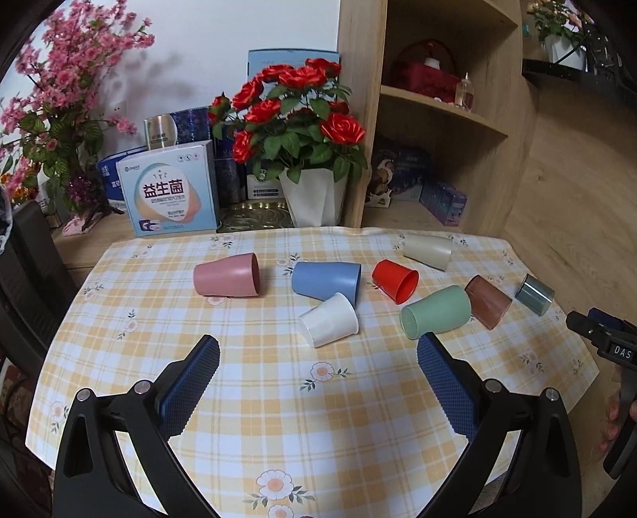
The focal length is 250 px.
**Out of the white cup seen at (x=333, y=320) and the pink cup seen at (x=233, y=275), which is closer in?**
white cup

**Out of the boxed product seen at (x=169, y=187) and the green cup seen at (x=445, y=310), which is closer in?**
green cup

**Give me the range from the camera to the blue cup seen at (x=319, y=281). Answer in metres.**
0.374

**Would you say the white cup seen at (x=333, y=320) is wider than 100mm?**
no

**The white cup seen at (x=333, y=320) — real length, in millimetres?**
76

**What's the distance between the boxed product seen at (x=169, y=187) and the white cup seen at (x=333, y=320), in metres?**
0.523

